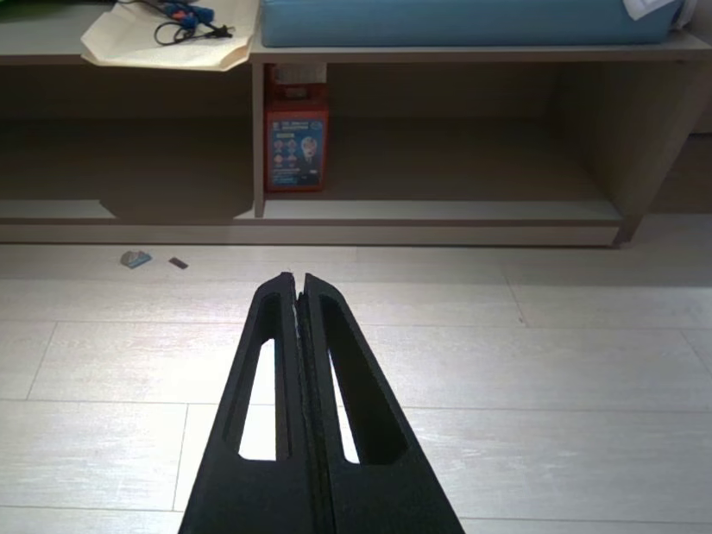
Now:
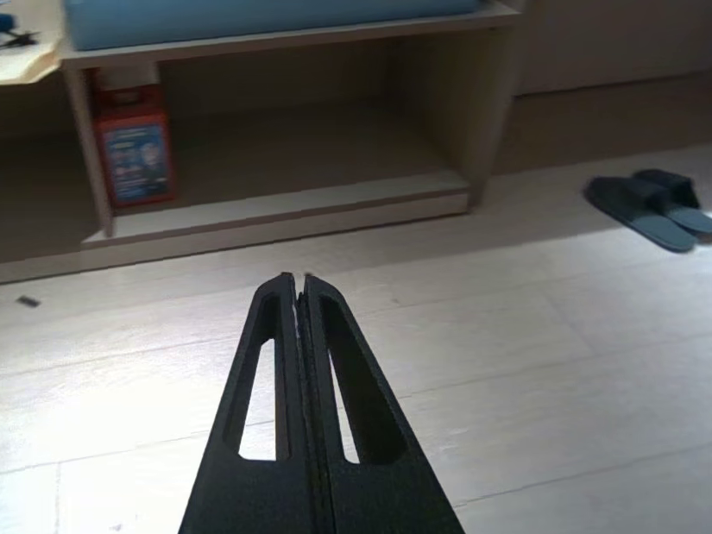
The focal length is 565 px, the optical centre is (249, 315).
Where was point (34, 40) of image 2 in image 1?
[229, 33]
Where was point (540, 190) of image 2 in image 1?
[703, 235]
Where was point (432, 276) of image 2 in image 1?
[566, 303]
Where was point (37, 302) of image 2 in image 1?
[185, 265]
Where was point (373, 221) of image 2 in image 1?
[512, 240]
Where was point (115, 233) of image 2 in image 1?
[263, 214]
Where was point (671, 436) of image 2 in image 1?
out of view
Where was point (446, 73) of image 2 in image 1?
[618, 103]
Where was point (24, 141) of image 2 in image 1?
[193, 122]
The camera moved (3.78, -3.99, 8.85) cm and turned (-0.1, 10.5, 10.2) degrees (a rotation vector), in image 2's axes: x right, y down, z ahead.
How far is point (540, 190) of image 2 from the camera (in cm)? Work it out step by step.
In image 1: (703, 235)
Lens distortion: small
Without the rotation = (703, 235) rotated by (0.1, -10.5, -10.2) degrees = (535, 181)
Shift in y = 181 − 190 = -9 px, too small to triangulate
Depth ≈ 134.5 cm
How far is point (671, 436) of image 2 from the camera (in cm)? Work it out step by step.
In image 1: out of view, so can't triangulate
Depth ≈ 86.0 cm
